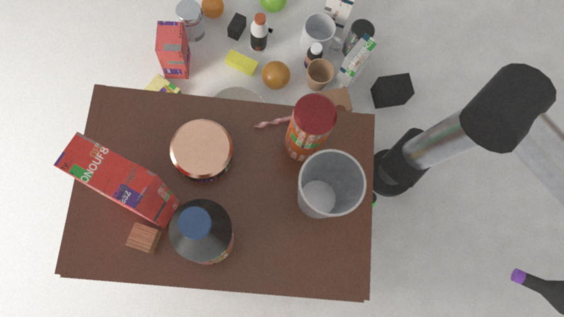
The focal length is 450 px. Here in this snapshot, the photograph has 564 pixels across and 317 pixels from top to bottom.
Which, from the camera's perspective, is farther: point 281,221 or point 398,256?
point 398,256

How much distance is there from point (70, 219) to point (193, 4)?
0.77m

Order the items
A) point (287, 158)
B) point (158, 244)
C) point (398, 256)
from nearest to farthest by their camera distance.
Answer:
point (158, 244)
point (287, 158)
point (398, 256)

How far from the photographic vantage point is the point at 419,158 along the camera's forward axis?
0.95m

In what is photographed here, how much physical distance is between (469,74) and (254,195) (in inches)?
38.26

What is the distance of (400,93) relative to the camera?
1.20 meters

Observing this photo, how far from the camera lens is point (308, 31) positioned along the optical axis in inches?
51.79

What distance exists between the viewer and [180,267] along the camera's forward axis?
0.60 meters

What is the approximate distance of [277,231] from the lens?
622 mm

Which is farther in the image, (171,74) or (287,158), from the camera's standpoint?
(171,74)

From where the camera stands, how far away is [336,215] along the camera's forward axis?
519mm

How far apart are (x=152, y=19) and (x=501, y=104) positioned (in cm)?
100.1

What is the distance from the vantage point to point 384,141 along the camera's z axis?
4.116 ft

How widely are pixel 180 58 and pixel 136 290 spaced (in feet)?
1.94

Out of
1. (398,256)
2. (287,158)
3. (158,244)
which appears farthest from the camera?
(398,256)

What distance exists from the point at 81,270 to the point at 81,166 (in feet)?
0.68

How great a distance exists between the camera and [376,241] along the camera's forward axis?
3.867ft

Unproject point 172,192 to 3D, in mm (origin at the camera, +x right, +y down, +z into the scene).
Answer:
(-153, 47, 624)

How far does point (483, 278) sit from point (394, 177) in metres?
0.39

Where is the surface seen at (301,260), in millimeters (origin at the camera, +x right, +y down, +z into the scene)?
(27, 140, 615)

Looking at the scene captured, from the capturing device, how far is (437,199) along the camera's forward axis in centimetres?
122.3

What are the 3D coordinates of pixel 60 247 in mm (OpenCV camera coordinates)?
(-294, 119, 592)
